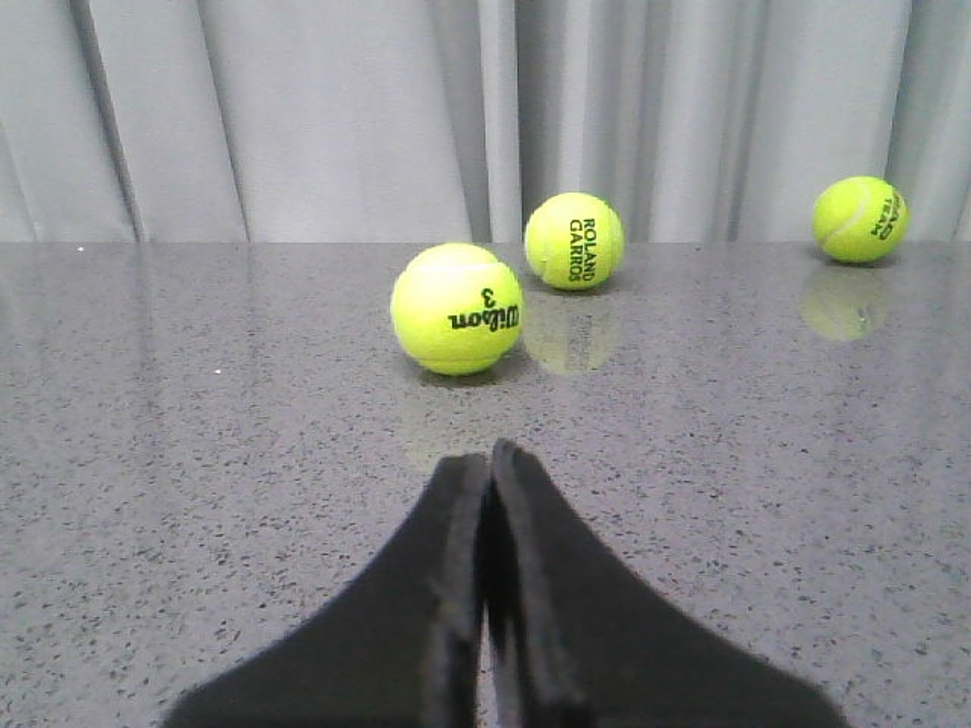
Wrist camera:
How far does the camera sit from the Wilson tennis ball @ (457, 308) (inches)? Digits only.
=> 14.0
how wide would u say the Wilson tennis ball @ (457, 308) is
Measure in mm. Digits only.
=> 67
